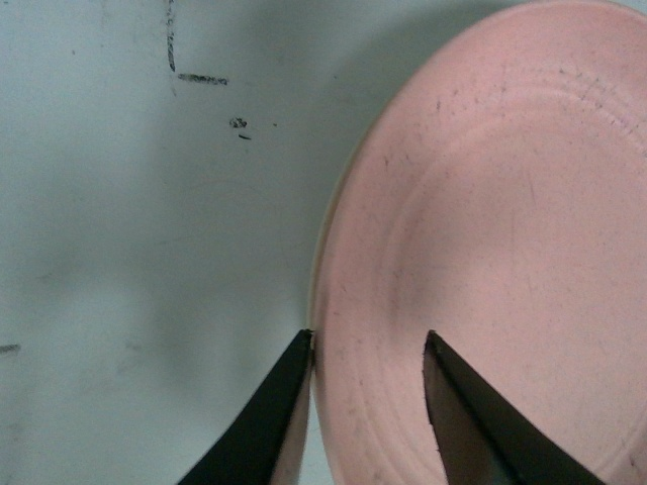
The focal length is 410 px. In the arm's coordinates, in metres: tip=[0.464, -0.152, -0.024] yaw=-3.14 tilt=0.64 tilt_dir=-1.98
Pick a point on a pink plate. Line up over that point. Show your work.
Pink plate: at (486, 224)
Going straight down, the gripper lands at: (337, 324)
Gap right in the image: about 0.065 m
Gap up in the image: about 0.034 m
Image right, in the arm's axes = (cos(yaw), sin(yaw)) = (cos(-3.14), sin(-3.14)) = (-1.000, -0.002)
Image up, in the arm's axes = (-sin(yaw), cos(yaw)) = (0.002, -1.000)
Move = gap right * image right + gap up * image up = 0.065 * (-1.000, -0.002) + 0.034 * (0.002, -1.000) = (-0.065, -0.034) m
New position = tip + move = (0.464, -0.152) + (-0.065, -0.034) = (0.399, -0.186) m
Distance to move = sqrt((-0.065)^2 + (-0.034)^2) = 0.073 m
Lined up to begin with (within 0.02 m)? 0.073 >= 0.02, so no
